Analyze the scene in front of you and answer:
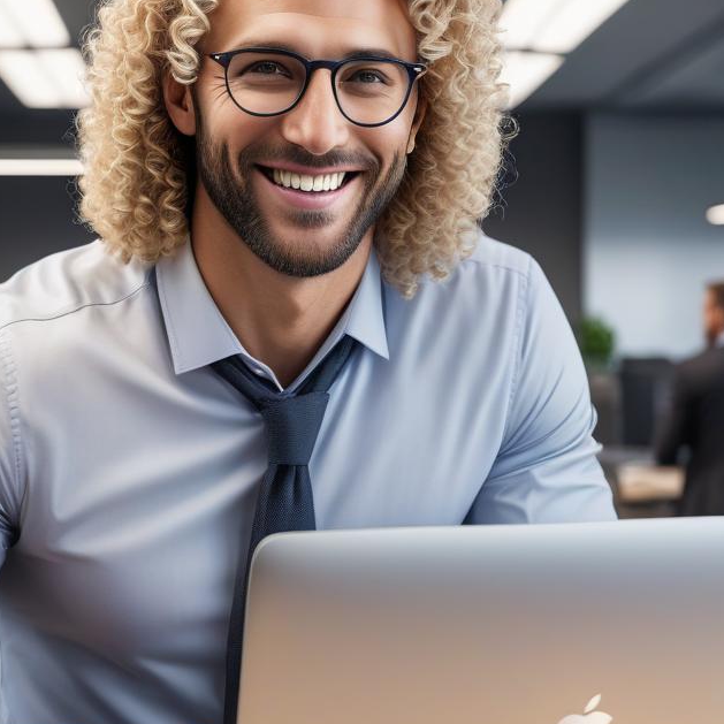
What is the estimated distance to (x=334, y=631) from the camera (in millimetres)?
857

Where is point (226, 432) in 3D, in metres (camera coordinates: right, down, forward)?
(-0.14, 0.07, 1.45)

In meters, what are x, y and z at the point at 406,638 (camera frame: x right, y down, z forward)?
(0.03, 0.17, 0.87)

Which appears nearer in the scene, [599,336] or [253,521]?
[253,521]

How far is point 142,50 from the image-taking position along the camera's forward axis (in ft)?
5.31

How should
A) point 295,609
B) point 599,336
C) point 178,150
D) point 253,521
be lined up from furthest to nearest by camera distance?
point 599,336, point 178,150, point 253,521, point 295,609

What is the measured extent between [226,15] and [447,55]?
28 centimetres

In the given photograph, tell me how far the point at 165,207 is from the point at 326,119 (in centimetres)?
25

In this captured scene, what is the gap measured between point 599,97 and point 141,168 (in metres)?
9.96

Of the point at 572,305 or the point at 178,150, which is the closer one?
the point at 178,150

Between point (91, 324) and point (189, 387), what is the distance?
0.12 m

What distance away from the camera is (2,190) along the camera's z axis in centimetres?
1178

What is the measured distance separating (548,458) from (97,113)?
0.67 meters

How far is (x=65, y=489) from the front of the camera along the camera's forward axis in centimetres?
139

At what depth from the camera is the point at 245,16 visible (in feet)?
4.87

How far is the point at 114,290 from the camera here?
152 centimetres

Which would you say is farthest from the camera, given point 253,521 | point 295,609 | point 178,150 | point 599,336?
point 599,336

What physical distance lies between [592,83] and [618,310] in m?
1.93

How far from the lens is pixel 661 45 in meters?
9.42

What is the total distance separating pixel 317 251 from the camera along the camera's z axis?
1470 millimetres

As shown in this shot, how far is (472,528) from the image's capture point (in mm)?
902

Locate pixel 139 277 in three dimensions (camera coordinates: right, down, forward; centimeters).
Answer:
(-24, -9, 154)
